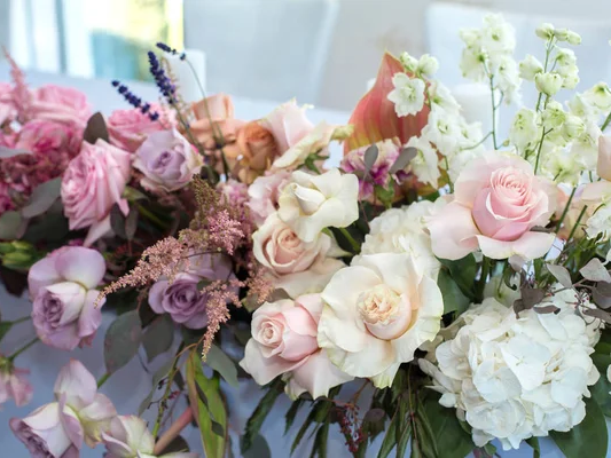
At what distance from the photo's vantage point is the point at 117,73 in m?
3.35

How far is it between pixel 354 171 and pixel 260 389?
21 centimetres

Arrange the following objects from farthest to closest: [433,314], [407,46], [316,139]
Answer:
1. [407,46]
2. [316,139]
3. [433,314]

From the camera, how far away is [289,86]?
208cm

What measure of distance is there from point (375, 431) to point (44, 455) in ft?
1.03

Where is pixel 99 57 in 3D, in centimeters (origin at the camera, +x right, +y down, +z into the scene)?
(-99, -82, 331)

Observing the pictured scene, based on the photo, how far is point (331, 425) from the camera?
0.59 metres

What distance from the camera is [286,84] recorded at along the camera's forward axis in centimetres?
207

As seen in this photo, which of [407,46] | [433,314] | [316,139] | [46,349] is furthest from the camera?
[407,46]

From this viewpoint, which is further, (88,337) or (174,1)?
(174,1)

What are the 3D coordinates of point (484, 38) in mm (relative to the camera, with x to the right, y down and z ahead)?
(153, -163, 587)

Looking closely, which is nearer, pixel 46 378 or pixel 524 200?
pixel 524 200

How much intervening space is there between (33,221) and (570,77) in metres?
0.55

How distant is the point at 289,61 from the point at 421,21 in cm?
94

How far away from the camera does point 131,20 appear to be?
3161 mm

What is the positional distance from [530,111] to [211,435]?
1.23ft

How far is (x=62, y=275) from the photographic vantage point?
65 centimetres

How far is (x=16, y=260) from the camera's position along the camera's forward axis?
28.3 inches

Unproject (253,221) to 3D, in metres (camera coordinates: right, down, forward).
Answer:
(-0.05, -0.01, 0.62)

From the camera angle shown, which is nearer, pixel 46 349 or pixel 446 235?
pixel 446 235

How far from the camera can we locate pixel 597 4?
7.72ft

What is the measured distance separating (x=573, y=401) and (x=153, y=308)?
36 centimetres

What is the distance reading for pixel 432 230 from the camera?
485 millimetres
